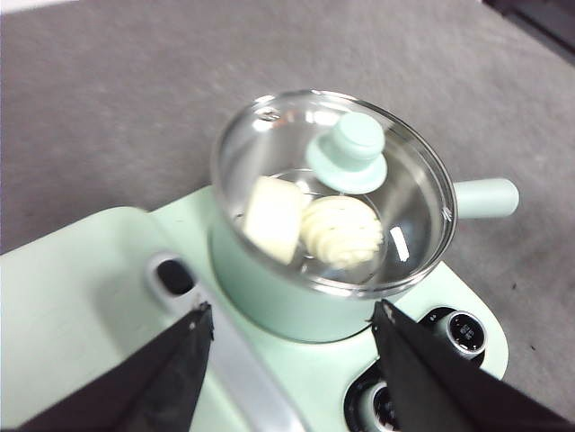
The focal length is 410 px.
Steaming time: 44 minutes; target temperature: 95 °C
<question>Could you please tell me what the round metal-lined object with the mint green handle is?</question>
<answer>A cooking pot</answer>
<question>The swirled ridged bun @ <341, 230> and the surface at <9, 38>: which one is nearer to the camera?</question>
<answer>The swirled ridged bun @ <341, 230></answer>
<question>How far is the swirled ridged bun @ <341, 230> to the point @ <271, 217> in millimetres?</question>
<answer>48 millimeters</answer>
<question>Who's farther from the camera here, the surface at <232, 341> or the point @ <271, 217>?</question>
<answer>The point @ <271, 217></answer>
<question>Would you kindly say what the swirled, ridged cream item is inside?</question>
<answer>The mint green pot</answer>
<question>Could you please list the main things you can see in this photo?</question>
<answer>Pot, two cream bun-like items, mint knobbed object, mint appliance with knobs, black gripper fingers, grey surface</answer>
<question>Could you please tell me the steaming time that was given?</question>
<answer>The steaming time given is 44 minutes.</answer>
